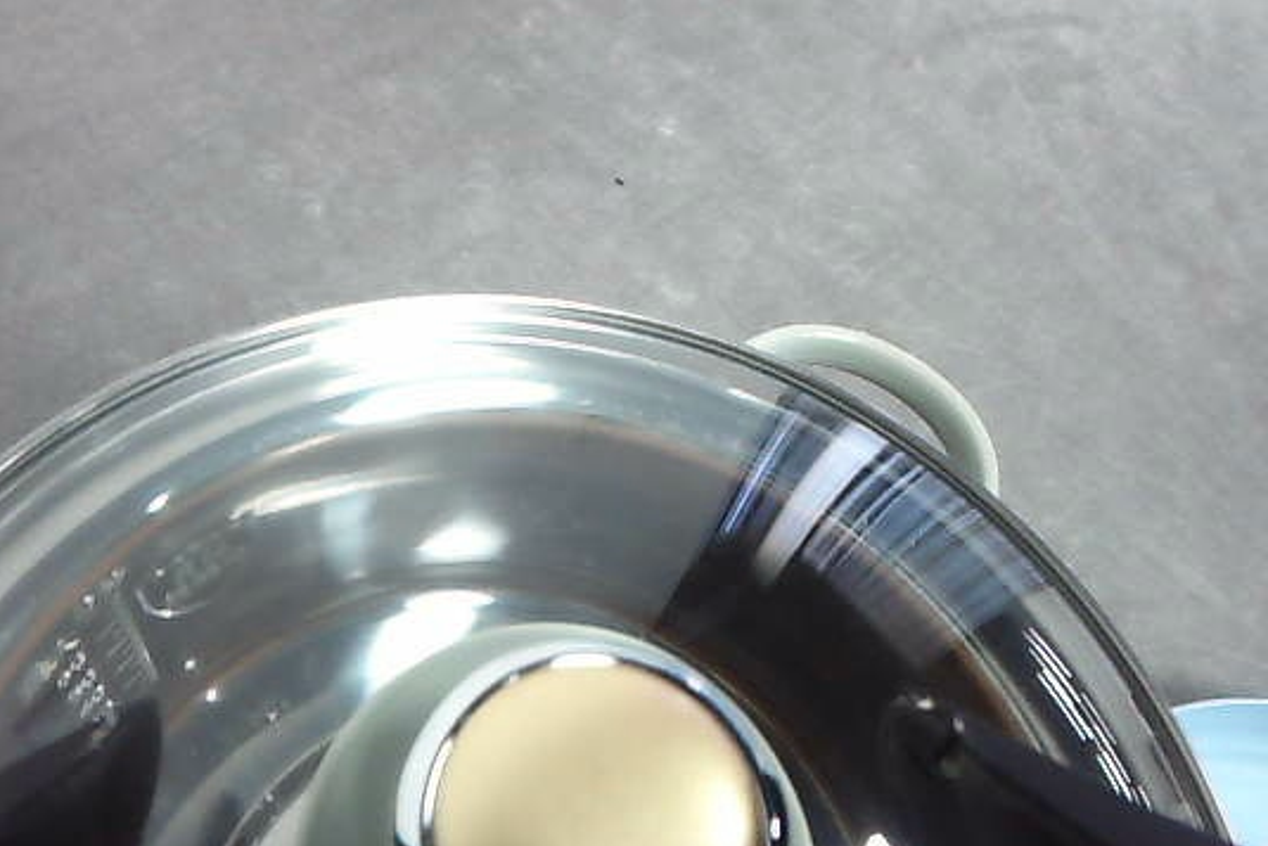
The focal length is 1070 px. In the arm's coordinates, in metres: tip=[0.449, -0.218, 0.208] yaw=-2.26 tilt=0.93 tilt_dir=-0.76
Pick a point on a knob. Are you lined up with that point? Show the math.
Knob: at (562, 835)
Spot straight below the gripper: (526, 728)
Error right in the image ≈ 0.004 m
Error up in the image ≈ -0.014 m
Image right, in the arm's axes = (cos(yaw), sin(yaw)) = (cos(-2.26), sin(-2.26)) = (-0.636, -0.772)
Image up, in the arm's axes = (-sin(yaw), cos(yaw)) = (0.772, -0.636)
Move = error right * image right + error up * image up = 0.004 * (-0.636, -0.772) + (-0.014) * (0.772, -0.636) = (-0.013, 0.006) m
Goal = tip + move = (0.449, -0.218) + (-0.013, 0.006) = (0.436, -0.212) m
Length of the move = sqrt((-0.013)^2 + 0.006^2) = 0.014 m
Lined up (within 0.02 m)? 0.014 < 0.02, so yes
